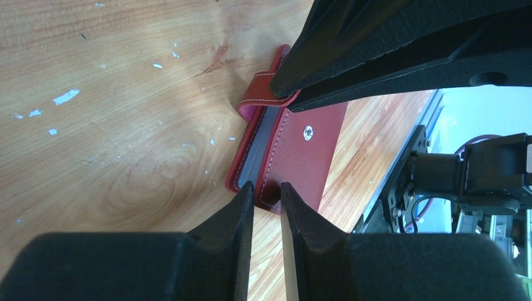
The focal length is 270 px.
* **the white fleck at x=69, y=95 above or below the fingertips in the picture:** above
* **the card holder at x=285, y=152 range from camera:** 15.1 centimetres
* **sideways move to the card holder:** 0.8 centimetres right
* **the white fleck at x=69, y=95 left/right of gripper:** left
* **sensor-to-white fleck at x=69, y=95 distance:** 9.7 centimetres
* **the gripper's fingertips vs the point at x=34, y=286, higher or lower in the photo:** higher
